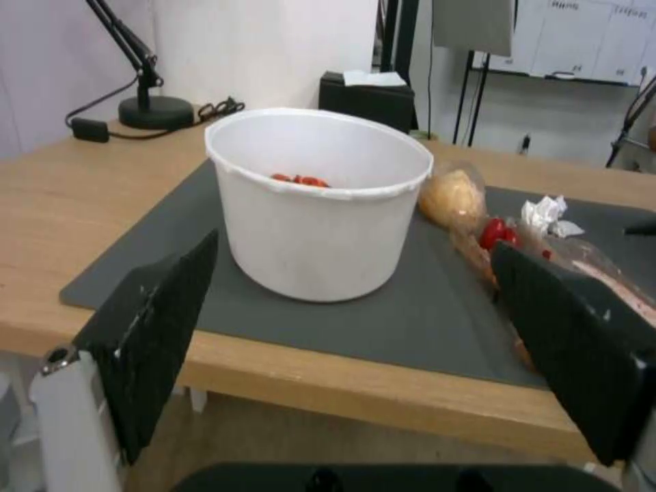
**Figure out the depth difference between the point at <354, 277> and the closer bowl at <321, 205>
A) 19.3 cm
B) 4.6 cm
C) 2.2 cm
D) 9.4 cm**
B

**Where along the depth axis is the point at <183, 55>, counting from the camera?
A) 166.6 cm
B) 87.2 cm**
B

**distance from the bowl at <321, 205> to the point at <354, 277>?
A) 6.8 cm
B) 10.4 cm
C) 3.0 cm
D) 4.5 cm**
A

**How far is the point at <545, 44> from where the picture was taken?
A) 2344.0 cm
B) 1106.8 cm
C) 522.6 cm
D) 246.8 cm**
D

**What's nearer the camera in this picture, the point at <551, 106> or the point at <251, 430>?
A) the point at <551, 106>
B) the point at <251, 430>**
B

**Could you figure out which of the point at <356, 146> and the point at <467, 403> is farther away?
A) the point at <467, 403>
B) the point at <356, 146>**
B

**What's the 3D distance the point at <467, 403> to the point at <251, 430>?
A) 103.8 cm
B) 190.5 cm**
A

